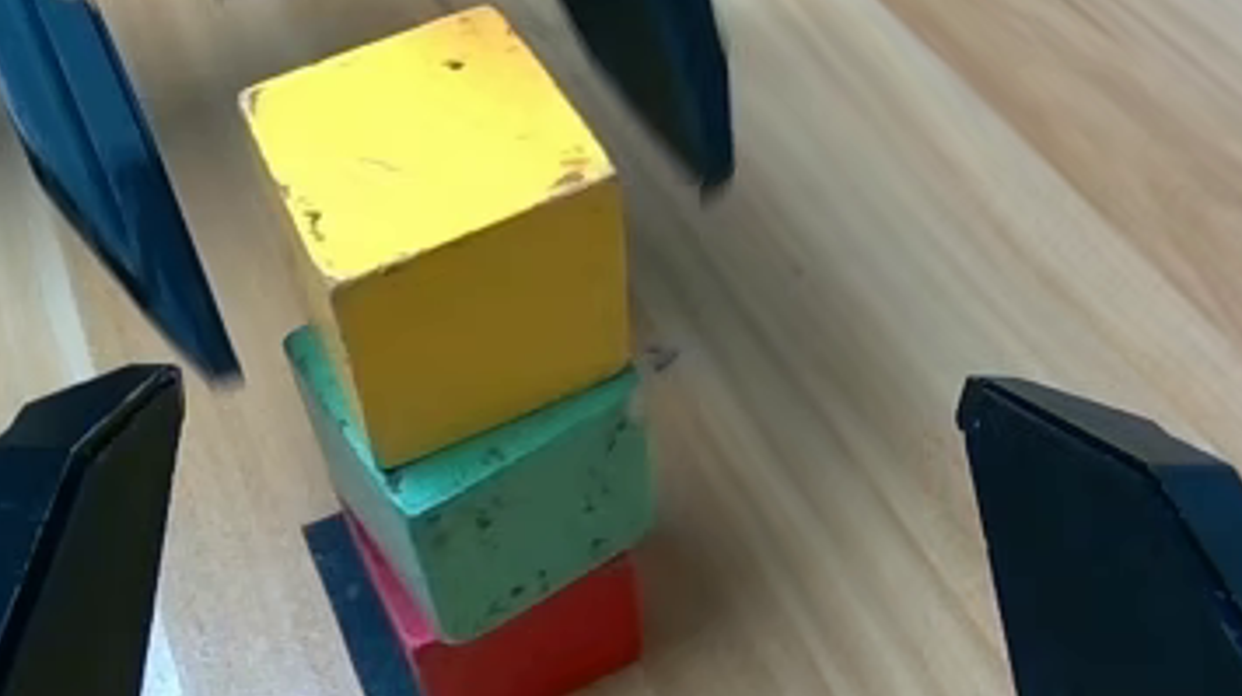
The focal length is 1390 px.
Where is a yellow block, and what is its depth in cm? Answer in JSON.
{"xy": [442, 176], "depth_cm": 17.5}
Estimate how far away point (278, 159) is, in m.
0.182
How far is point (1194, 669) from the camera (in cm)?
9.1
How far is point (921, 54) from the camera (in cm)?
33.6
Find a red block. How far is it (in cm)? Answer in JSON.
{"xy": [572, 634], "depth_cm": 23.1}
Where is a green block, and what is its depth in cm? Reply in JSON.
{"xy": [488, 526], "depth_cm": 19.9}
